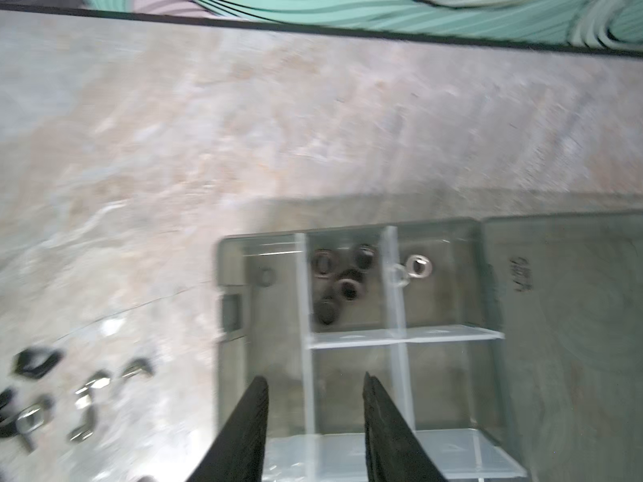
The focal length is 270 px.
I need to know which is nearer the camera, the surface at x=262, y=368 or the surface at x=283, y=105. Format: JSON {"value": "surface at x=262, y=368"}
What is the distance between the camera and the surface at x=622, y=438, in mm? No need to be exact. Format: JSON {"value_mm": 217}
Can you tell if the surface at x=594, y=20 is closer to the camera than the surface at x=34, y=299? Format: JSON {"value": false}
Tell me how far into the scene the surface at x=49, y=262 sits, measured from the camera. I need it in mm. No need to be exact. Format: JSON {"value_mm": 239}
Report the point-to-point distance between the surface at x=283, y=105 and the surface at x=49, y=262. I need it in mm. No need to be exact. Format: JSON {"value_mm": 267}
